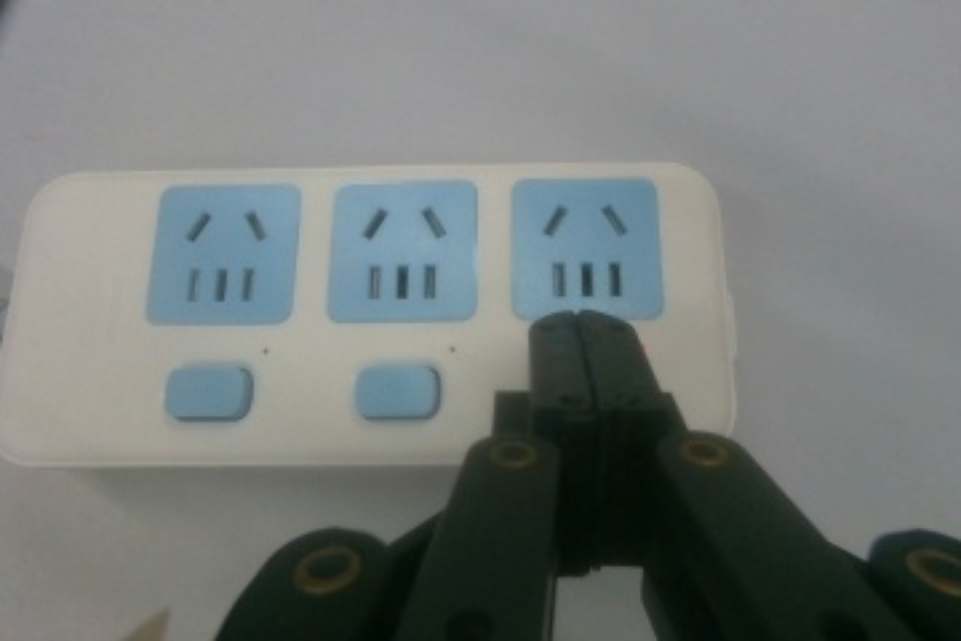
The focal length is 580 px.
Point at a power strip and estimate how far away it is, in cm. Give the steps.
Position in the image: (273, 316)
Edge pixels: (10, 320), (731, 311)
Apparent size = sqrt((731 - 10)^2 + (320 - 311)^2) = 721 px
Real size ≈ 16.3 cm
Depth = focal length * real size / apparent size = 580 * 16.3 / 721 = 13.1 cm
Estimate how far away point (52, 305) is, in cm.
13.1
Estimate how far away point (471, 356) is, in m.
0.127
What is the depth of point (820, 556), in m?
0.055
